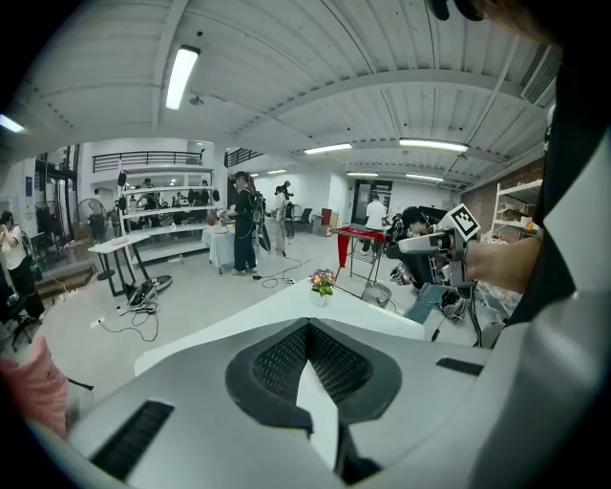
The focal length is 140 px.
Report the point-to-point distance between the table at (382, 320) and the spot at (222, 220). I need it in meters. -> Approximately 3.50 metres.
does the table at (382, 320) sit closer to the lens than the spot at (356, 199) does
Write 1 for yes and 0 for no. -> 1
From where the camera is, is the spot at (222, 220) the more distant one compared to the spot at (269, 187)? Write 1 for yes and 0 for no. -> 0
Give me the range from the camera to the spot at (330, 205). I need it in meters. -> Approximately 5.14 metres.
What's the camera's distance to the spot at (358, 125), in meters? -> Approximately 2.40 metres.
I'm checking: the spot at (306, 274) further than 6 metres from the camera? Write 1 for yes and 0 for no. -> 0
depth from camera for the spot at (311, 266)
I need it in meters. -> Approximately 2.78 metres.
